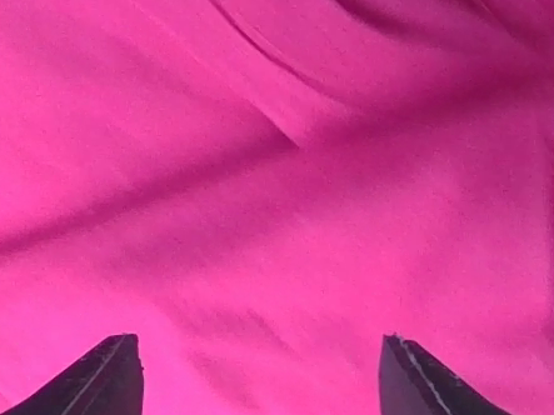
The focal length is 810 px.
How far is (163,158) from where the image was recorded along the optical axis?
0.23 meters

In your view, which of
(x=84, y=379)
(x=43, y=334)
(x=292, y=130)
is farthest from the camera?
(x=43, y=334)

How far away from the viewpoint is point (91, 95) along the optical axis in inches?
8.97

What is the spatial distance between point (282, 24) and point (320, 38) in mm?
10

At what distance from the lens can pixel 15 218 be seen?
0.821 ft

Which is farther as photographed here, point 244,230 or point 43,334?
point 43,334

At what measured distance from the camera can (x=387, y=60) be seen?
200 mm

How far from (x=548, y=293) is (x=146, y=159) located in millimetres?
118

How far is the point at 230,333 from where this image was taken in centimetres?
25.0

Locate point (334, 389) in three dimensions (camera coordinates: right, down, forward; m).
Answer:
(0.018, 0.058, 0.254)

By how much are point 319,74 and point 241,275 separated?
67 mm

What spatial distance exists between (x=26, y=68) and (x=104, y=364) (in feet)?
0.43

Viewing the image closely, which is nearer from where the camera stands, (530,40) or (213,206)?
(530,40)

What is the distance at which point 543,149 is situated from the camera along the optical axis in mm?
195

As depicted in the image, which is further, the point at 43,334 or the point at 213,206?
the point at 43,334

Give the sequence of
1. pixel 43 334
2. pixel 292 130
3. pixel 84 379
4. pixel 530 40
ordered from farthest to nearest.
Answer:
1. pixel 43 334
2. pixel 292 130
3. pixel 530 40
4. pixel 84 379

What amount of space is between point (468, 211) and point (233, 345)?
8.6cm

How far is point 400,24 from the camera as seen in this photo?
0.20 m

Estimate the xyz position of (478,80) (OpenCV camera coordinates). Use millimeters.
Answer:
(49, -31, 199)

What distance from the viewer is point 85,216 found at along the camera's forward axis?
0.25 metres

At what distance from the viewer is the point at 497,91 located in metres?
0.20

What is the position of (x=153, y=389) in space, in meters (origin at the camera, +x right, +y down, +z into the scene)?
(-0.042, 0.061, 0.267)

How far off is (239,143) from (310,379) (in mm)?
80
